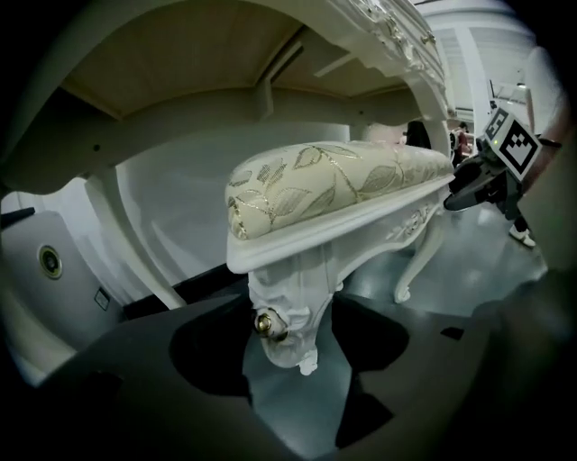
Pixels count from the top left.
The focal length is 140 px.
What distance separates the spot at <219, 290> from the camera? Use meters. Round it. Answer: 0.49
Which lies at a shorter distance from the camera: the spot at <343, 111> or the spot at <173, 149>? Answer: spot at <173, 149>
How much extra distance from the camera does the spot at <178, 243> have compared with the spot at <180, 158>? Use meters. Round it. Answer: 0.08
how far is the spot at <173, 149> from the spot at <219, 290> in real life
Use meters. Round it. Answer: 0.52
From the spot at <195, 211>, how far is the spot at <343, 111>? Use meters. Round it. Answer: 0.65
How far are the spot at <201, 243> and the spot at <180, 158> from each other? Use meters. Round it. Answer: 0.28
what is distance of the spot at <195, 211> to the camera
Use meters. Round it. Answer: 0.38
